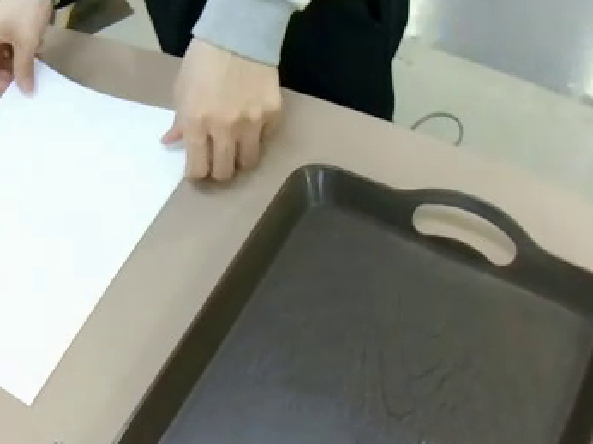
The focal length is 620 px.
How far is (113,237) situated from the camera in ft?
1.682

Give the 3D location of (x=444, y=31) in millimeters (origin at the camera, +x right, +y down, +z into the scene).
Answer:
(494, -632, 1950)

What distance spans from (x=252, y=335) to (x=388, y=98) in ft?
1.953

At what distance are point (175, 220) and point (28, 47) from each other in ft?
0.815

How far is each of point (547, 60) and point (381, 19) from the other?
1285 millimetres

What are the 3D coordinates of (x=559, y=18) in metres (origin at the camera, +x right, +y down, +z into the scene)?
(0.927, -0.726, 1.964)

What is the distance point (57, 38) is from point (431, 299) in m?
0.523

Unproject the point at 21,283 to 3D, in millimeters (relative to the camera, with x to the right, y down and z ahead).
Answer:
(-237, 51, 497)

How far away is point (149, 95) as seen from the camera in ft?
1.975

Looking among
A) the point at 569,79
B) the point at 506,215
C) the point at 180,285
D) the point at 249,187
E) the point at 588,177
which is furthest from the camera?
the point at 569,79

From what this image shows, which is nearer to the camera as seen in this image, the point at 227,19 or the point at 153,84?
the point at 227,19

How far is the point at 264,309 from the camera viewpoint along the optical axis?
45.8 centimetres

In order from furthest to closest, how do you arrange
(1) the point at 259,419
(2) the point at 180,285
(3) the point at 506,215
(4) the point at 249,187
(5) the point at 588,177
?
(5) the point at 588,177
(4) the point at 249,187
(2) the point at 180,285
(3) the point at 506,215
(1) the point at 259,419

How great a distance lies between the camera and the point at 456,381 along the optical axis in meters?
0.414

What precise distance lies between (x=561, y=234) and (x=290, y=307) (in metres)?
0.229

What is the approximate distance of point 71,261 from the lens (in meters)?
0.504

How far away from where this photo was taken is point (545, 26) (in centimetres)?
194.1

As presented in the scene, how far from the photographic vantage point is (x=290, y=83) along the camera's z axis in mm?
873

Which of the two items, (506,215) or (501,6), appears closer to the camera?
(506,215)

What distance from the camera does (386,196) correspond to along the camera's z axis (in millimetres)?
484

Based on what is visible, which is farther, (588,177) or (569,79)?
(569,79)

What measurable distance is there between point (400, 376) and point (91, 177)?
0.329m

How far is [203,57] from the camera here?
49.6 centimetres
